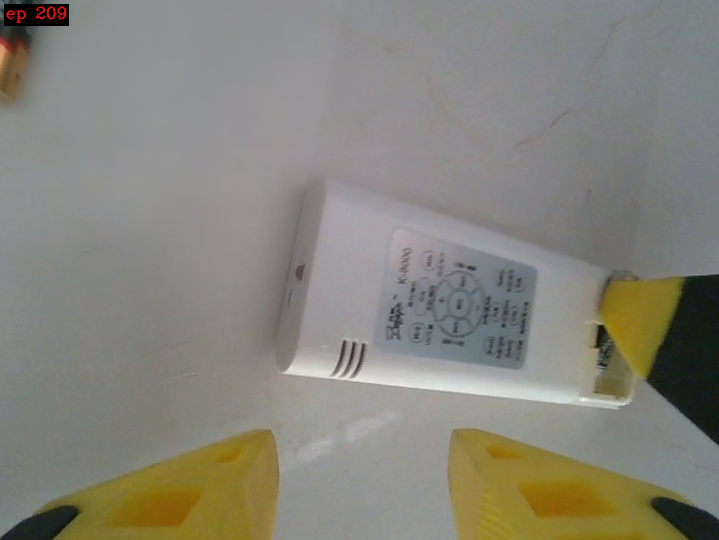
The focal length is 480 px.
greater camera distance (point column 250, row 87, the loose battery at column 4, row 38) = Point column 250, row 87
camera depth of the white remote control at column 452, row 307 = 14.6 cm
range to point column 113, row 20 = 11.8 cm
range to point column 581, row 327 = 17.5 cm
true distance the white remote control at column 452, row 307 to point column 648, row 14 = 18.3 cm
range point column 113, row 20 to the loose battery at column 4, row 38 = 2.5 cm
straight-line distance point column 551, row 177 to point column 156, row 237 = 14.8 cm
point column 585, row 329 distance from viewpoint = 17.6 cm
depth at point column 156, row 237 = 12.3 cm
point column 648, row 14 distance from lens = 22.1 cm
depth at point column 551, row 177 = 19.1 cm
